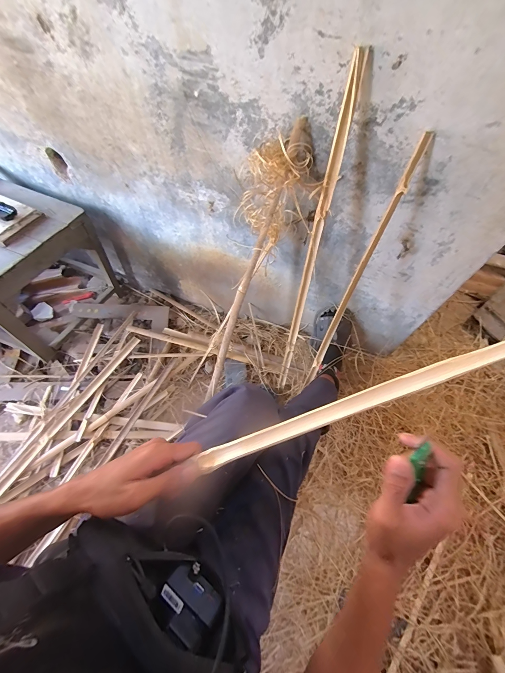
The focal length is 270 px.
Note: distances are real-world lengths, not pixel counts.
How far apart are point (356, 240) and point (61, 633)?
33.50 inches

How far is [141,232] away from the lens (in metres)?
0.98

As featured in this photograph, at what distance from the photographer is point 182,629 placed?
30.7 centimetres

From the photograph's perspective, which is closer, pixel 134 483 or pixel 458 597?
pixel 134 483

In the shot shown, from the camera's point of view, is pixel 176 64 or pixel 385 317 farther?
pixel 385 317

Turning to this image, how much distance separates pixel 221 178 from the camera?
0.71 metres

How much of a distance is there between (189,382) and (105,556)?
738 millimetres

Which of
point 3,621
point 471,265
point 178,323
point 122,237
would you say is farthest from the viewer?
point 178,323

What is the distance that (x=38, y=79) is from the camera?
66.5 cm

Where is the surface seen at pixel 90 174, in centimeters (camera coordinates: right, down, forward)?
(-50.1, -50.1, 84.1)

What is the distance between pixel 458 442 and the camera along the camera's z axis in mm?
891

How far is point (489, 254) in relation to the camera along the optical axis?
62.5 cm

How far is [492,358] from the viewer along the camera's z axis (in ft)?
0.77

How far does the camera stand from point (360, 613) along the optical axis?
285 millimetres

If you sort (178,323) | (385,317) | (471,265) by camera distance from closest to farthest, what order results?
(471,265)
(385,317)
(178,323)

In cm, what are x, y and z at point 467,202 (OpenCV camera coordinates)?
(44.4, -27.7, 56.1)

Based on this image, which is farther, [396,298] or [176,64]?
[396,298]

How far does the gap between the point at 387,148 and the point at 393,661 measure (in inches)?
45.44

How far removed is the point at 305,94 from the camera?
50.8 centimetres

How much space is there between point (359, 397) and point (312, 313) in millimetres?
776

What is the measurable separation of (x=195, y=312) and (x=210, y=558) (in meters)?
0.93

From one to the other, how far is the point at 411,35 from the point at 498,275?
1414mm

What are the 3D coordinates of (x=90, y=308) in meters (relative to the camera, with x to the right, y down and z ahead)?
(-0.687, -0.118, 1.150)
